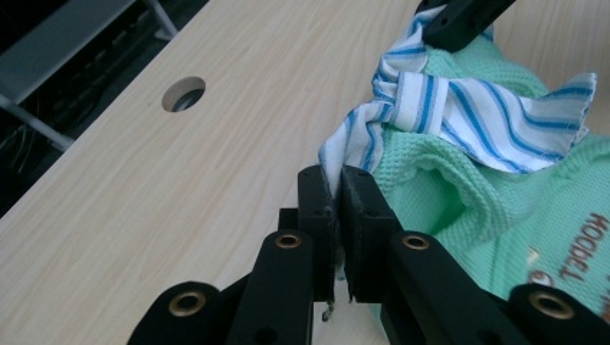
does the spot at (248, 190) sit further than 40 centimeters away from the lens Nope
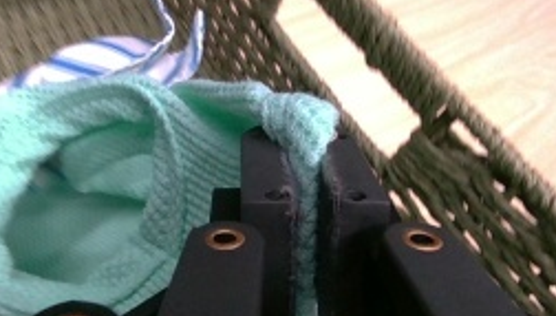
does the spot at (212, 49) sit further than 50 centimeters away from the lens Nope
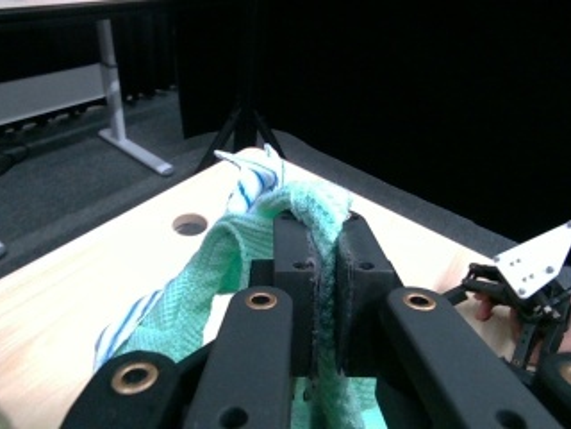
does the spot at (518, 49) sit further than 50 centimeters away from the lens Yep
